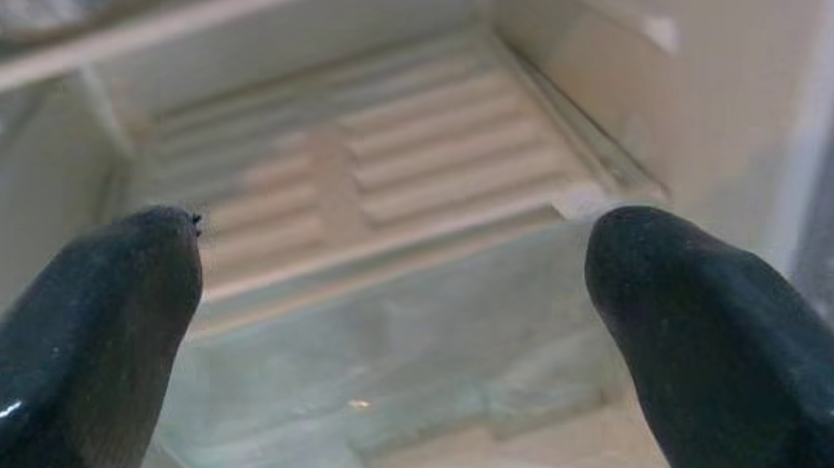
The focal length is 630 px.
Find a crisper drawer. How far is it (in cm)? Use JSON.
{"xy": [398, 201], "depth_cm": 38.6}
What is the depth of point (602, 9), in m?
0.371
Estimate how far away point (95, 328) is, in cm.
6.4
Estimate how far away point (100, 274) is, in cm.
7.0
